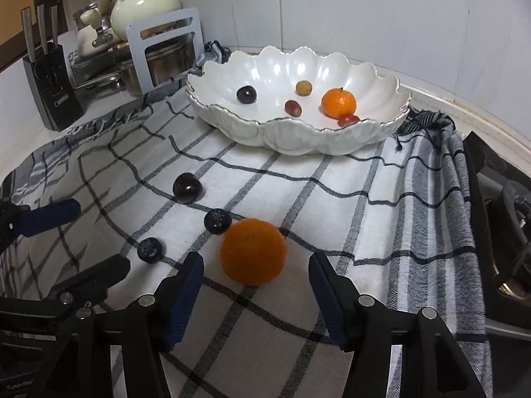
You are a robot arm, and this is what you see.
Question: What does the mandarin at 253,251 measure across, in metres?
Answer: 0.043 metres

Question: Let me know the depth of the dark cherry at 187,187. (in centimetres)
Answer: 19.6 centimetres

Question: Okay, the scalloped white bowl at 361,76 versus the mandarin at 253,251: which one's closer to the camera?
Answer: the mandarin

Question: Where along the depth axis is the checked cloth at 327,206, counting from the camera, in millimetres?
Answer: 191 millimetres

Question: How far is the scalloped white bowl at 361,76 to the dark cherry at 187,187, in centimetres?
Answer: 31.2 centimetres

